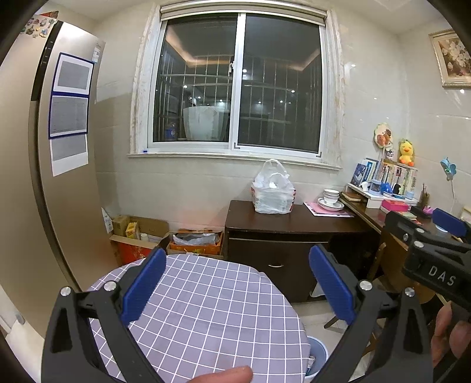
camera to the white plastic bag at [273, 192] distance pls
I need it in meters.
1.026 meters.
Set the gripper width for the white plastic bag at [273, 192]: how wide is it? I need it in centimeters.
24.6 centimeters.
